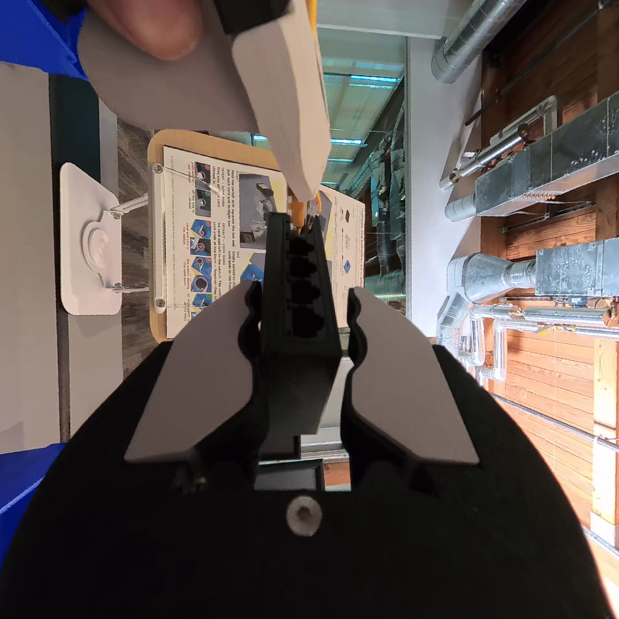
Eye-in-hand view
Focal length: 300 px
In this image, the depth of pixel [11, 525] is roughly 32.5 cm.
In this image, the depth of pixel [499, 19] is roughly 233.7 cm.
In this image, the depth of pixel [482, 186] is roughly 246.1 cm.
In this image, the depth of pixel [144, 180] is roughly 246.5 cm.
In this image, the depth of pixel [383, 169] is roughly 440.3 cm.
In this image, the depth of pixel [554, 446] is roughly 263.5 cm.
